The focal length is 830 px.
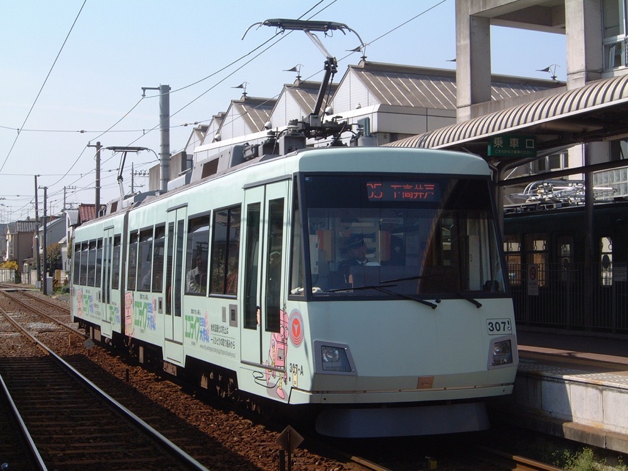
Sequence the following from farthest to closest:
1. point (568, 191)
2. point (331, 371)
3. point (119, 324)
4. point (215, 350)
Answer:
point (568, 191)
point (119, 324)
point (215, 350)
point (331, 371)

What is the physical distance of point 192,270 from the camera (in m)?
10.8

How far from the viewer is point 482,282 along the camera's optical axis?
8.26 metres

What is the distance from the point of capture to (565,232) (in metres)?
17.6

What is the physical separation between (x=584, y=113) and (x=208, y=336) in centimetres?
532

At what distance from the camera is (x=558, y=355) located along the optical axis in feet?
37.5

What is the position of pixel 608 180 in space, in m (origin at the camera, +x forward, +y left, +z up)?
(32.47, -11.47, 2.14)

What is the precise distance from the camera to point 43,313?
33.6 metres

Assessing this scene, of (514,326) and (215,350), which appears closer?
(514,326)

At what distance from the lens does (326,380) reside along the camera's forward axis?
24.4 ft

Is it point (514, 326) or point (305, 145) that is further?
point (305, 145)

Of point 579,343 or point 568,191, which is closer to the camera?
point 579,343

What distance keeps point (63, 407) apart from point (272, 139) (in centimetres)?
493

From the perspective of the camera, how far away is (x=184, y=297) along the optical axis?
36.5 feet

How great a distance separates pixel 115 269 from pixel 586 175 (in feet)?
28.8

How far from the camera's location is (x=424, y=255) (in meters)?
7.98

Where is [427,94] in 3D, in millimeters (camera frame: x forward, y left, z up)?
(37031, -5056, 6254)

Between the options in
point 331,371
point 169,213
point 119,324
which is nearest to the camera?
point 331,371

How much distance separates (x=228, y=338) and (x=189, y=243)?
2.09 meters

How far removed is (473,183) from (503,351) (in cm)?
171

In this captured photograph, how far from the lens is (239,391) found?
9.55m

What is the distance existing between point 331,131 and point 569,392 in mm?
4696

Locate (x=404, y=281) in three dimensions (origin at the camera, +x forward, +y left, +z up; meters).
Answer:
(7.86, -0.85, -0.43)
